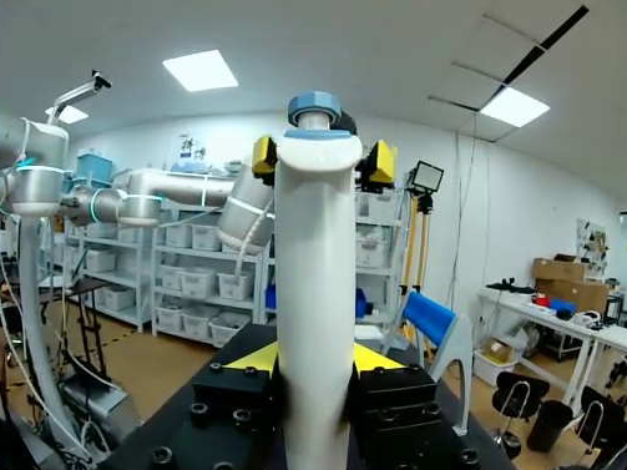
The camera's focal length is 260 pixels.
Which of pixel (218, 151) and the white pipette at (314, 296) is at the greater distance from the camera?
Pixel (218, 151).
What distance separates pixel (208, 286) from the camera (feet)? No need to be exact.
About 7 ft.
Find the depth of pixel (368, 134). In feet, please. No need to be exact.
About 9 ft.
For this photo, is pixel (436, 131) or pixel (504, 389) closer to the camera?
Pixel (504, 389).
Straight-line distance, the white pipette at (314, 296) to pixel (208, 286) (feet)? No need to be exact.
About 8 ft.
